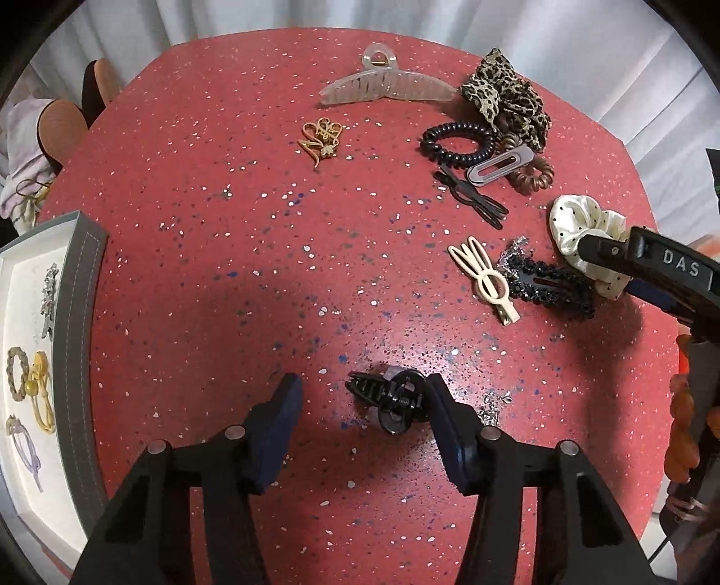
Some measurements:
Pick the nearer of the spot at (184,342) and the spot at (527,457).
=> the spot at (527,457)
Measure the spot at (527,457) to the spot at (315,218), straight line. Use centimeters.
=> approx. 14.7 cm
Work out how far the spot at (419,402) is from the camera's viewpoint. Use centimeters.
=> approx. 11.0 cm
